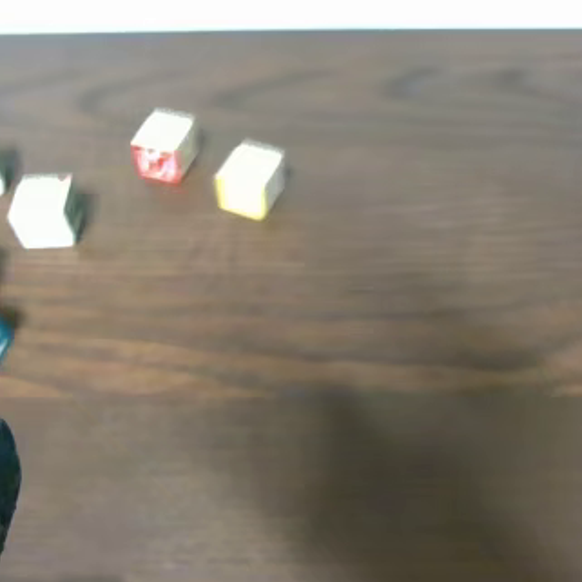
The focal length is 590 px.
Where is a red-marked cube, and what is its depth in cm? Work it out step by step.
Location: (165, 147)
Edges: (157, 180), (171, 111)
Size in the image = sqrt((171 - 157)^2 + (180 - 111)^2) = 70 px
Real size: about 4.7 cm
Depth = focal length * real size / size in the image = 590 * 4.7 / 70 = 39.6 cm
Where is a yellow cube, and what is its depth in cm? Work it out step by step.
Location: (251, 176)
Edges: (238, 214), (262, 144)
Size in the image = sqrt((262 - 238)^2 + (214 - 144)^2) = 74 px
Real size: about 4.7 cm
Depth = focal length * real size / size in the image = 590 * 4.7 / 74 = 37.5 cm
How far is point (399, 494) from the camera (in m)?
0.270
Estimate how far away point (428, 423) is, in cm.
29.1
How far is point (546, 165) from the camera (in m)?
0.405
